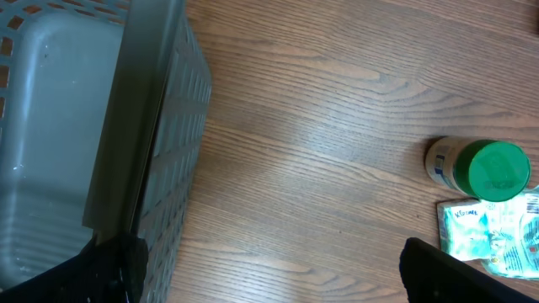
How far am I from the grey plastic basket near (50, 126), measured at the fingertips? No need to be exact.
=> The straight-line distance between the gripper tips and the grey plastic basket near (50, 126) is 39 cm.
